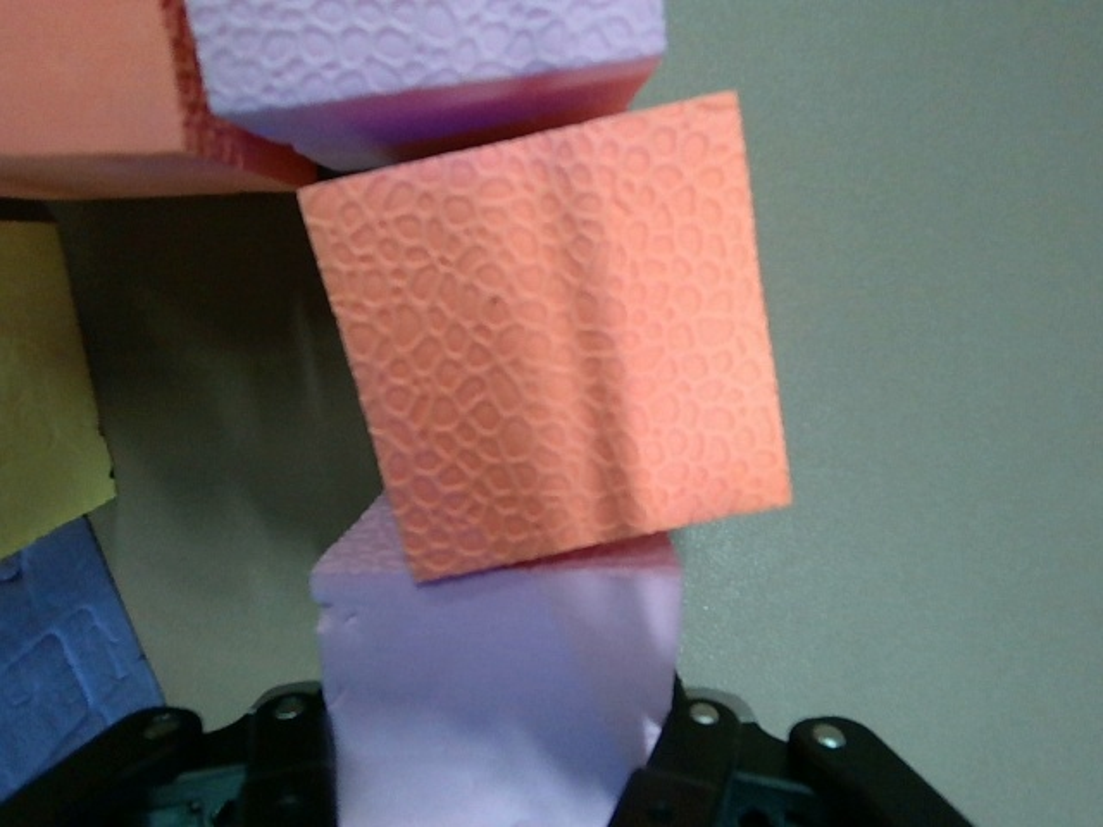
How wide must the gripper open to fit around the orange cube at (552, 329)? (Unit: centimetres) Around 5.7 centimetres.
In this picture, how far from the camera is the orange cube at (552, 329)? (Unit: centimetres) Around 9.1 centimetres.
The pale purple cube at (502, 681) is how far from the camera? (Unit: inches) Around 4.3 inches.
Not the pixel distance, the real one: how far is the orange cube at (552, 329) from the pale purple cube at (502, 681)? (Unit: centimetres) Around 5.8 centimetres.
